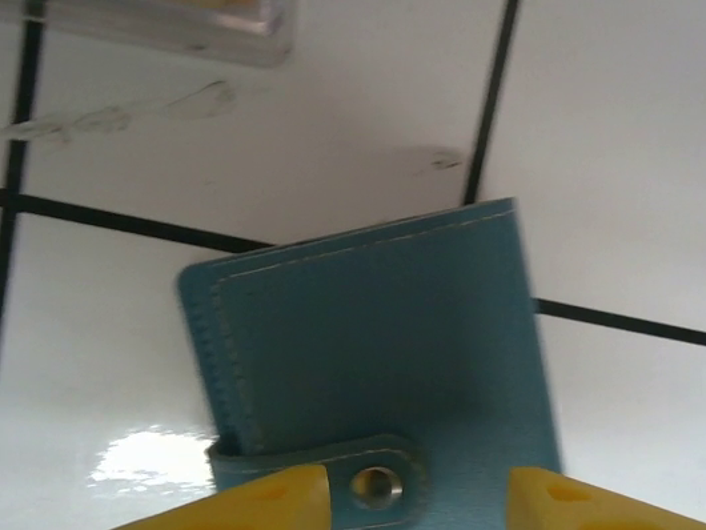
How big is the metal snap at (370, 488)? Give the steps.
Actual size ~ 1.2 cm
Endpoints: (351, 488), (402, 488)
Size in pixels = 402 - 351 = 51 px
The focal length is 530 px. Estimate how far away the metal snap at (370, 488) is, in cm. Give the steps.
Depth = focal length * actual size / size in pixels = 530 * 1.2 / 51 = 12.5 cm
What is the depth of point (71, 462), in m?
0.121
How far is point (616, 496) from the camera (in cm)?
7.9
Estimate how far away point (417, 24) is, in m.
0.122
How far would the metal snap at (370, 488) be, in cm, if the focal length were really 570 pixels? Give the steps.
Depth = focal length * actual size / size in pixels = 570 * 1.2 / 51 = 13.4 cm
